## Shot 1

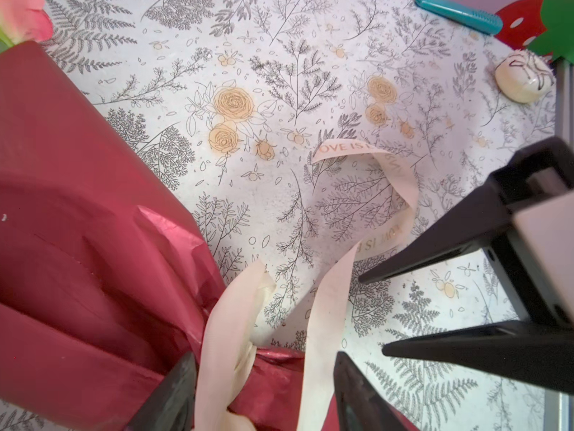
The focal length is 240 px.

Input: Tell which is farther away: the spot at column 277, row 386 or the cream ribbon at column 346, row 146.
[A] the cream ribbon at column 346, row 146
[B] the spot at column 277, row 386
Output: A
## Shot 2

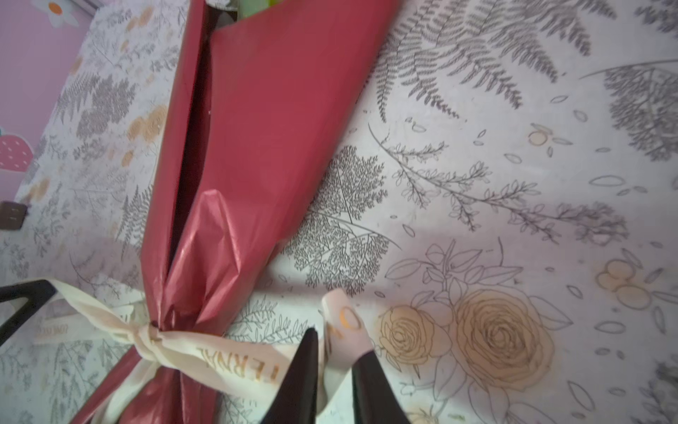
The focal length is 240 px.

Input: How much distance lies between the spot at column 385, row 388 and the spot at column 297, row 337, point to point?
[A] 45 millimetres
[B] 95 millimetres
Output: B
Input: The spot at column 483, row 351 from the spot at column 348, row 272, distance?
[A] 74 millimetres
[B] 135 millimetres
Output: A
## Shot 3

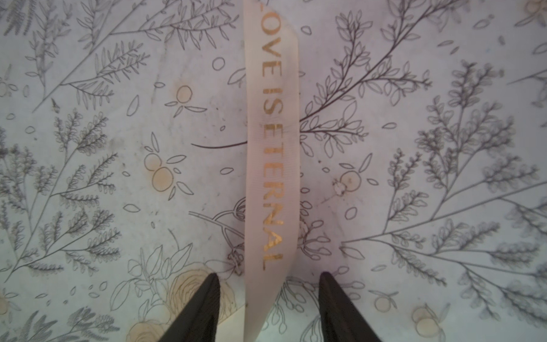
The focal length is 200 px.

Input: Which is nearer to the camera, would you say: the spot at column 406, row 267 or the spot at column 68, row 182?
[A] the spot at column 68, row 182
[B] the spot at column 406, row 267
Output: B
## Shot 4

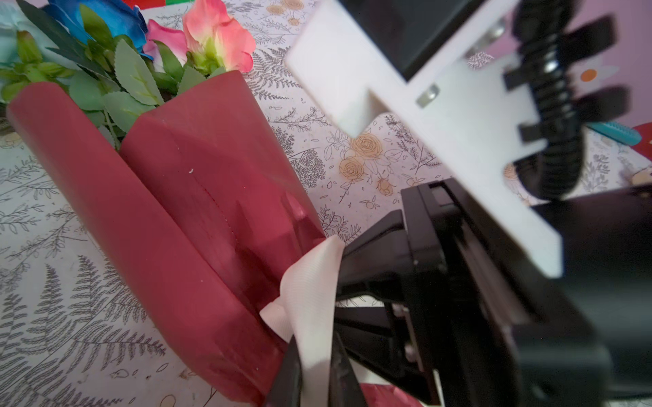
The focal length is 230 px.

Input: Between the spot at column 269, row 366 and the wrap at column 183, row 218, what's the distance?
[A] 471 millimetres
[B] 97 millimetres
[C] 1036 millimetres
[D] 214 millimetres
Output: B
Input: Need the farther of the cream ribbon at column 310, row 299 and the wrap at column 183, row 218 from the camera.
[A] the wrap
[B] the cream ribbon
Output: A
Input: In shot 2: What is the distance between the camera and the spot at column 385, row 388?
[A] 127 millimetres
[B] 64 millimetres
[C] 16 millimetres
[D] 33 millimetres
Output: B
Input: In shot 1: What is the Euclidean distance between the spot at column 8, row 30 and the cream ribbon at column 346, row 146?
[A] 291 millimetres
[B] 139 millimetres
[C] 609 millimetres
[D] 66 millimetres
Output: A
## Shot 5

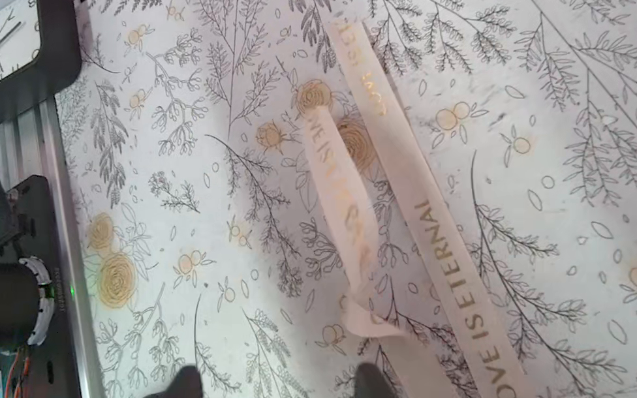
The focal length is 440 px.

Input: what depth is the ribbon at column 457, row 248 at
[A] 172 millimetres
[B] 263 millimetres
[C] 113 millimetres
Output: B
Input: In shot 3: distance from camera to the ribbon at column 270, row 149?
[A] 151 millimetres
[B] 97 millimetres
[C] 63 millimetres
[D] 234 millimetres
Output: B
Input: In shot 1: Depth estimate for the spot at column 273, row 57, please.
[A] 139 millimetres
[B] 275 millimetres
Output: B
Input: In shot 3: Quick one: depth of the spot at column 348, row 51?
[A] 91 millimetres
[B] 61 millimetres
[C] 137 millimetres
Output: A
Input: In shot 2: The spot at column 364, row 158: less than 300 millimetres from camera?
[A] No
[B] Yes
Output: B
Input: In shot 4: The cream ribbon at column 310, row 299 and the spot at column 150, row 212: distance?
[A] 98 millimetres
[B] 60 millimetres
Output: A
